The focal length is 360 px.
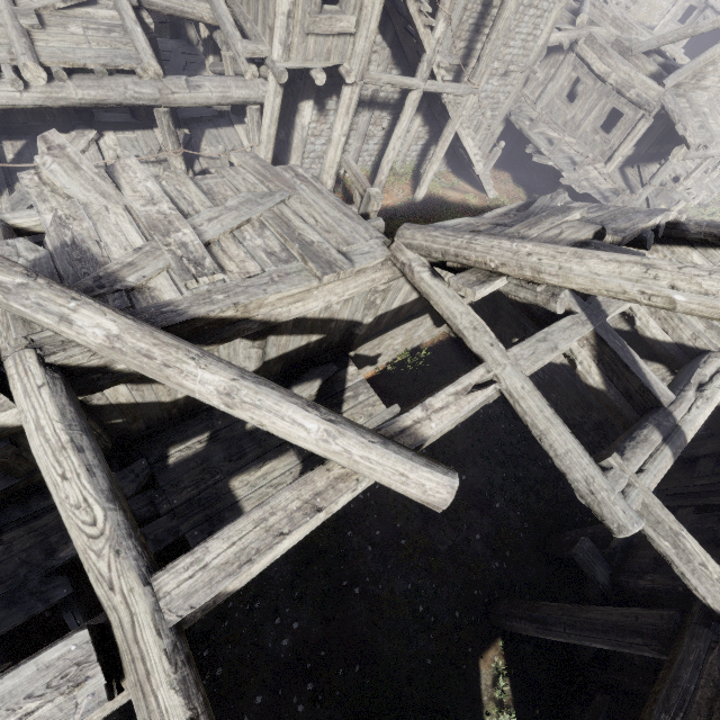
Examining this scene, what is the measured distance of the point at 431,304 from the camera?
17.6ft

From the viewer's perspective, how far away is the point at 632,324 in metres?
7.61

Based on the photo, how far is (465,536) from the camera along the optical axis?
915 cm

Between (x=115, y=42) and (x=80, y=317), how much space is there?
8974 mm

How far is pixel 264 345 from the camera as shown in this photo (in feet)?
18.4

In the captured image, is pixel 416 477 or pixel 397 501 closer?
pixel 416 477

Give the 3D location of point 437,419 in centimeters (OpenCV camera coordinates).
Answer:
(89, 68, 416)

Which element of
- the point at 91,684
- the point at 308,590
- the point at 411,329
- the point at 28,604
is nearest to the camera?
the point at 91,684

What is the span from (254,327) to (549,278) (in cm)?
361

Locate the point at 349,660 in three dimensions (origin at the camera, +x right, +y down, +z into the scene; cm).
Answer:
(-22, 610, 729)

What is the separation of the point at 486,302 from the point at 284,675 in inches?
397

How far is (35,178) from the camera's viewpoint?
493cm

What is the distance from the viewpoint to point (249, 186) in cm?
571

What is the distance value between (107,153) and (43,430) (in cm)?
1051

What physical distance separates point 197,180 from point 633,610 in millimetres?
9233

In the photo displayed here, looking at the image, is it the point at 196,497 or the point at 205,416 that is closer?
the point at 196,497

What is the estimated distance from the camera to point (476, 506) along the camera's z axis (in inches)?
378

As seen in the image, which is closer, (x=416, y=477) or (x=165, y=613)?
(x=165, y=613)

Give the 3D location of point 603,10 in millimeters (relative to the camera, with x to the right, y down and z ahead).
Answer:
(13404, -19224, 19812)

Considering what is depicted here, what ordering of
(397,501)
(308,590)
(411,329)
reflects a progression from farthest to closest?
(411,329) → (397,501) → (308,590)

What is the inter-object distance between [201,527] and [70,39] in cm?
1045

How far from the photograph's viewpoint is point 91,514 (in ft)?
9.07

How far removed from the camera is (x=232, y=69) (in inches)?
428
